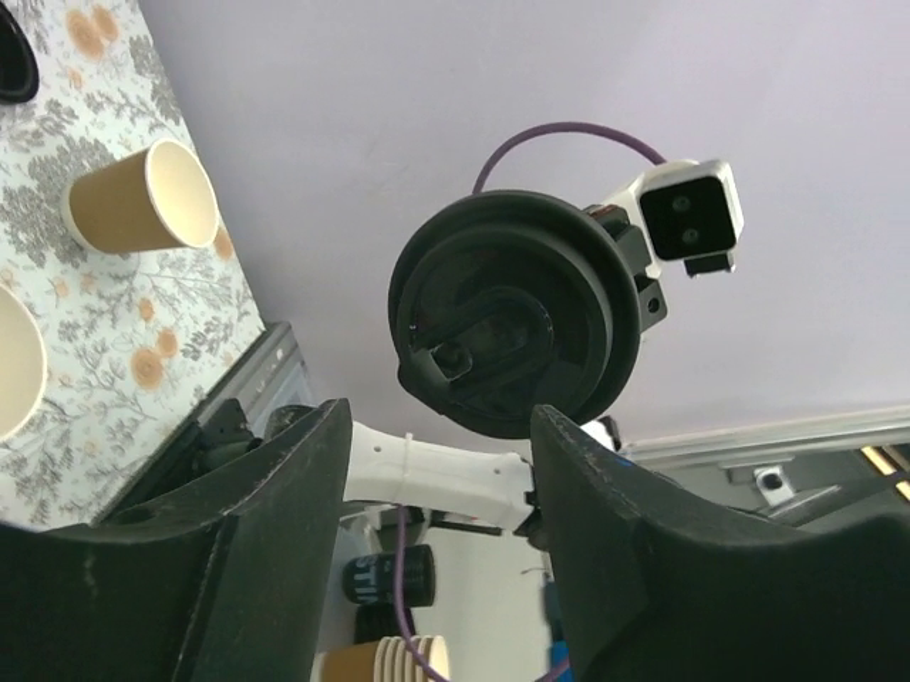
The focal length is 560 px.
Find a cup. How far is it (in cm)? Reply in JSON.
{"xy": [147, 202], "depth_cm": 40.8}
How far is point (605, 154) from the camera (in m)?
0.645
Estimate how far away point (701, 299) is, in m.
0.718
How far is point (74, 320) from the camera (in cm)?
43.1
